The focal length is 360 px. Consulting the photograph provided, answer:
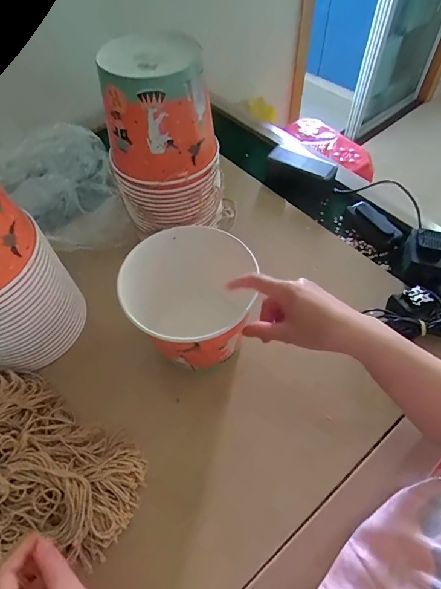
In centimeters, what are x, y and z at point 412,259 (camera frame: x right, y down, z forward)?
(29.0, -5.3, 54.8)

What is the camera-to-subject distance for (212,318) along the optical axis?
557mm

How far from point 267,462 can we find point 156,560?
0.546ft

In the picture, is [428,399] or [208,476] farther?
[208,476]

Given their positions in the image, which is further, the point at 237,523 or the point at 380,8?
the point at 380,8

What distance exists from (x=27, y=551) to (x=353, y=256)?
577 mm

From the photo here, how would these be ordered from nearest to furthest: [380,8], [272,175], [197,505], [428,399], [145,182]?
[428,399] → [197,505] → [145,182] → [272,175] → [380,8]

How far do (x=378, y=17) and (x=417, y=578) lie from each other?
100.93 inches

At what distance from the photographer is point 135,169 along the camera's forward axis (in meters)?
0.515

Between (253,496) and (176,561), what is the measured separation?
11.2cm

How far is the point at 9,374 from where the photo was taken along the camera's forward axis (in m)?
0.454

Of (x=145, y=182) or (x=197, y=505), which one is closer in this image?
(x=197, y=505)

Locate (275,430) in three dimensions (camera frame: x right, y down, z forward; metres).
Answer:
(0.071, 0.175, 0.466)

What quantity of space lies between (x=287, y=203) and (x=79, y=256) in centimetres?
38.0

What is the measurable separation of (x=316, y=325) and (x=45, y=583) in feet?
1.057

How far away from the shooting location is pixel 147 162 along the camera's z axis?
0.500 m

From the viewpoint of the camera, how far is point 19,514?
37.3cm

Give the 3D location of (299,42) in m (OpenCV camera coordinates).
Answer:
(0.292, -0.931, 1.346)

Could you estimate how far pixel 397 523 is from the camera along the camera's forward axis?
33.7cm

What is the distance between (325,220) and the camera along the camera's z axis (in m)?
0.688

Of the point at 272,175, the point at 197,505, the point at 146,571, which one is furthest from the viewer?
the point at 272,175

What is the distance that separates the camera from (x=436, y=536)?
0.979ft

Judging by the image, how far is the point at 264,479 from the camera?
455mm
